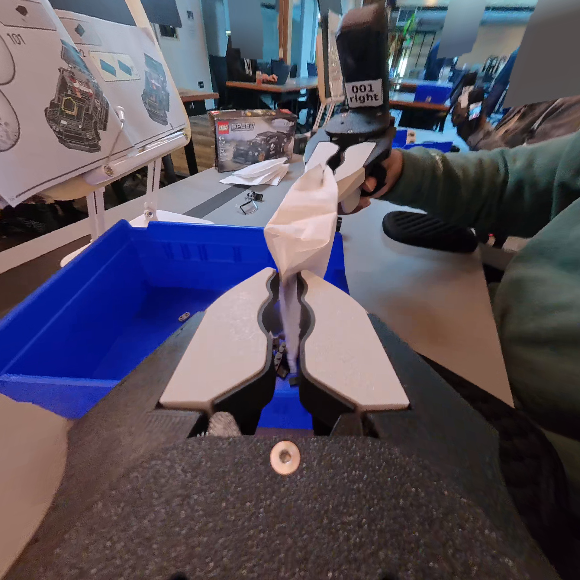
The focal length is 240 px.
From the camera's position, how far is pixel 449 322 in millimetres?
346

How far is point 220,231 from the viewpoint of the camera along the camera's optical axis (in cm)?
31.0

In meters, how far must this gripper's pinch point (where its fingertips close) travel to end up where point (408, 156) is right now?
0.31

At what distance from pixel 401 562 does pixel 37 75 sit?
36.7cm

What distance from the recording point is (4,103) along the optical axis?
18.7cm

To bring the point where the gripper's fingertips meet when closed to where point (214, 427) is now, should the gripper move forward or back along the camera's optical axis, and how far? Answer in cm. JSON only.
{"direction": "back", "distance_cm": 8.7}

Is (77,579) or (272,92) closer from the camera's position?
(77,579)

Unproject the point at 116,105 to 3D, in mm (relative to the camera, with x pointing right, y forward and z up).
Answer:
(-212, 297, 226)

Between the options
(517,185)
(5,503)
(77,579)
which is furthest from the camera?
(517,185)

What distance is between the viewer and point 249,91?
122.24 inches

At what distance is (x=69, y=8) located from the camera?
0.839 feet

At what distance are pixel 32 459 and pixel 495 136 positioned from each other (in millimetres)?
1461

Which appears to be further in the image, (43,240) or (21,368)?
(43,240)

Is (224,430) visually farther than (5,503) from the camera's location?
No

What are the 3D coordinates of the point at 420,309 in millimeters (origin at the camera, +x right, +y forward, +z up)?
(194, 363, -29)

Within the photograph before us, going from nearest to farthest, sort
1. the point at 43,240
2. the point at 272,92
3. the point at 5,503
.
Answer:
1. the point at 5,503
2. the point at 43,240
3. the point at 272,92

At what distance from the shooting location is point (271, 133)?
74.8 centimetres

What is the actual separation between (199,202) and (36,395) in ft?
1.66

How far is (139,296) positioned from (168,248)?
7.8cm

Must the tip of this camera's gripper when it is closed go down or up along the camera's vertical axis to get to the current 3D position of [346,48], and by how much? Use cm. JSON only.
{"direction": "up", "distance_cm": 21.9}

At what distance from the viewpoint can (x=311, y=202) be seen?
0.478ft

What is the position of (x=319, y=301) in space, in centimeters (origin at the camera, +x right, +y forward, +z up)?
(1.2, 10.1, -0.5)

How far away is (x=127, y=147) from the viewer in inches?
11.52

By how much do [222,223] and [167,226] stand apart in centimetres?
22.4

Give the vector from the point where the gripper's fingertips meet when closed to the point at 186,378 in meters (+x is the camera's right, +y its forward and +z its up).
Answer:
(-0.028, -0.075, -0.034)

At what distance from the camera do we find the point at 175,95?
0.41 m

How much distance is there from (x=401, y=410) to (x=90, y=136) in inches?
14.08
